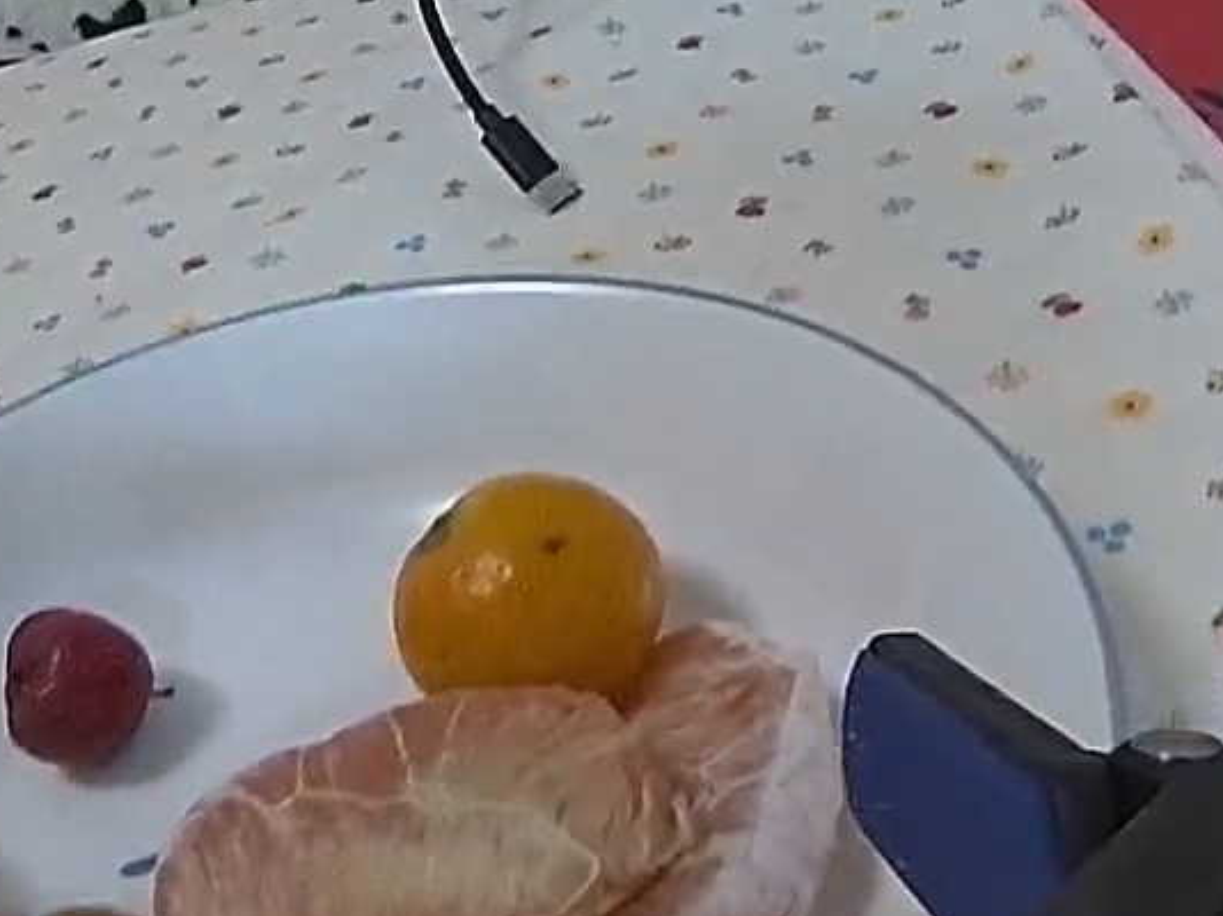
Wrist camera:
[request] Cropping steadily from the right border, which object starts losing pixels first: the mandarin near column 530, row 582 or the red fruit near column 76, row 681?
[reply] The mandarin
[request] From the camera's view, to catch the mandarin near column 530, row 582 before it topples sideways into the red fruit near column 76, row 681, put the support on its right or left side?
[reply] Left
